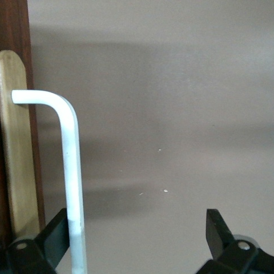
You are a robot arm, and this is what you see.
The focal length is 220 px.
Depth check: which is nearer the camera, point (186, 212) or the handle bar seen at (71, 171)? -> handle bar seen at (71, 171)
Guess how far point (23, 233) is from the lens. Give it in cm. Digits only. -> 13.5
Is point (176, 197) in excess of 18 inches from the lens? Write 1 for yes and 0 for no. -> 0
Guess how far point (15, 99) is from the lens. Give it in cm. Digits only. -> 13.1
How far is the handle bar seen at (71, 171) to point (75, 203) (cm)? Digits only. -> 2.0
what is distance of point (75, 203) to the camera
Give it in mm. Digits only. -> 132
